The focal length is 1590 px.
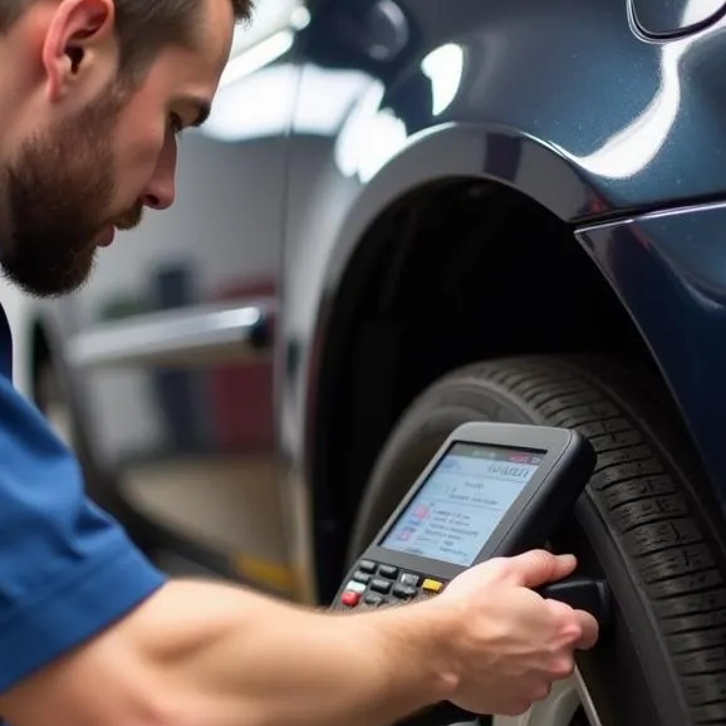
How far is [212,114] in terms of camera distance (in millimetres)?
1844

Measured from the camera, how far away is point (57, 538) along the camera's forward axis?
0.66 meters

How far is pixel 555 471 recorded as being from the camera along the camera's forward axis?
95 cm

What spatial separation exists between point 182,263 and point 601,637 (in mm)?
1024

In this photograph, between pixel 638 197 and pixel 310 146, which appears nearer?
pixel 638 197

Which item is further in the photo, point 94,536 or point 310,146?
point 310,146

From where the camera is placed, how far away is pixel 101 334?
221 cm

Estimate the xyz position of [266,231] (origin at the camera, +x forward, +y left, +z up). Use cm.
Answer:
(160, 10, 13)

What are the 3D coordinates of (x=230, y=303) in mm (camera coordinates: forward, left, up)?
(1726, 142, 64)

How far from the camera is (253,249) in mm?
1650

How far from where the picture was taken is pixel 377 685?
0.75 metres

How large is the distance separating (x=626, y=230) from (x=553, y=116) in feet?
0.38

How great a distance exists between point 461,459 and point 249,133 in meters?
0.70

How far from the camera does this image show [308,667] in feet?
2.35

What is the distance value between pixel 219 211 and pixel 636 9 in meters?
0.85

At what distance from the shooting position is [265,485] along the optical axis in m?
1.71

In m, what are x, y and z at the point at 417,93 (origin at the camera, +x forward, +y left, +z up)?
(1.22, -0.04, 0.20)

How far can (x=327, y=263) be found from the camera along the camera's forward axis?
4.60 feet

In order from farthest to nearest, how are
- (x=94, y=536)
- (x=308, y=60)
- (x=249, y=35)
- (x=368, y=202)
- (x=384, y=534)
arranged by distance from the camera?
(x=249, y=35) > (x=308, y=60) > (x=368, y=202) > (x=384, y=534) > (x=94, y=536)

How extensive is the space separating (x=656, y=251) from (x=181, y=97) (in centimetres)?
28

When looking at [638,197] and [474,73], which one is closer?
[638,197]

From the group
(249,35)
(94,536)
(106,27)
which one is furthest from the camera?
(249,35)

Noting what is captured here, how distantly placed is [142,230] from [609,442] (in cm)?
111
